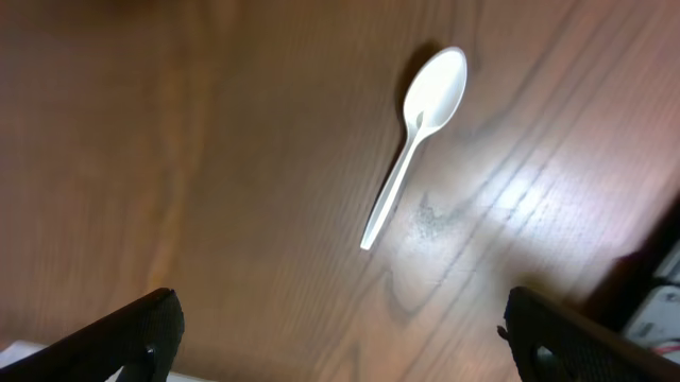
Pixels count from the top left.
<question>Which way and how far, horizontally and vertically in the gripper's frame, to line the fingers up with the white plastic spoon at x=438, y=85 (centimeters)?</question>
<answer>Go 7.0 centimetres to the right and 3.8 centimetres up.</answer>
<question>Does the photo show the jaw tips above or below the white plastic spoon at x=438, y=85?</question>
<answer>In the photo, the jaw tips are below the white plastic spoon at x=438, y=85.</answer>
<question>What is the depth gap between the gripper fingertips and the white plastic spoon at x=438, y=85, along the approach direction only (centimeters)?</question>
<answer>17.7 centimetres from the fingertips.</answer>
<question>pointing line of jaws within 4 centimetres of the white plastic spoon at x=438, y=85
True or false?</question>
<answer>false</answer>
